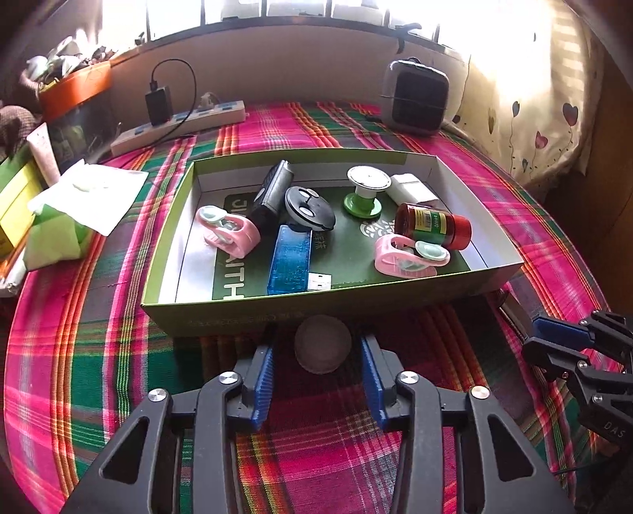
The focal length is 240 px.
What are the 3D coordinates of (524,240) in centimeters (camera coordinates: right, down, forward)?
(24.4, -3.4, 20.6)

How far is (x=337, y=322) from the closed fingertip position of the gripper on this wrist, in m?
0.018

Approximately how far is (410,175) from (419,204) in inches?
1.69

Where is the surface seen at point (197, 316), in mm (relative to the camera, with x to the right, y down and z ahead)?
(-57, 23, 105)

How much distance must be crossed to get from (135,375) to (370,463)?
138 mm

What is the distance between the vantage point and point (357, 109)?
1.436ft

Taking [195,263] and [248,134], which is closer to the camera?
[195,263]

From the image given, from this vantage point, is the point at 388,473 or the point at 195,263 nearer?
the point at 388,473

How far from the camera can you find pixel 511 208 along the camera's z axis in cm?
24.6

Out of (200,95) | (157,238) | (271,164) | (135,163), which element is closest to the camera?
(157,238)

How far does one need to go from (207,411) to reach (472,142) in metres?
0.619

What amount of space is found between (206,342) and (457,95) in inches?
28.49

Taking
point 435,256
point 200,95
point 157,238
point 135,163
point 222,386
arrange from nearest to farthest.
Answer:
point 222,386
point 435,256
point 157,238
point 135,163
point 200,95

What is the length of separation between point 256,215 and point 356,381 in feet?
0.392

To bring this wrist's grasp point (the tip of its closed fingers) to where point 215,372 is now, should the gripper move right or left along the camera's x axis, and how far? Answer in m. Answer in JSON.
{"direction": "left", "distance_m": 0.053}

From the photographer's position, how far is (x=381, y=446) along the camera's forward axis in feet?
0.311

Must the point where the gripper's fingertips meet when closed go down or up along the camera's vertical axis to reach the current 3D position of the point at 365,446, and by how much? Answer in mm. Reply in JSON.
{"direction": "down", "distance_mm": 53}

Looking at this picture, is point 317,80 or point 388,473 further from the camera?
point 317,80

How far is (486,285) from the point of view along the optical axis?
0.143 m

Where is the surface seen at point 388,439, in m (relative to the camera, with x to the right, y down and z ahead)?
(0.037, 0.086, 0.097)

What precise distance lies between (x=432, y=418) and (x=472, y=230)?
0.611 feet

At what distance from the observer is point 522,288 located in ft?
0.532

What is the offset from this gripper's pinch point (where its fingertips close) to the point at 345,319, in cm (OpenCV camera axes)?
(1.7, -0.7, 0.3)

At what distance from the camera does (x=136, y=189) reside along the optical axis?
0.686 feet

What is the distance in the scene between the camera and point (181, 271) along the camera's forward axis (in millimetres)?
148

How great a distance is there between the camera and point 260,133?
0.309 m

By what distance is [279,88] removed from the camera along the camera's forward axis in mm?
438
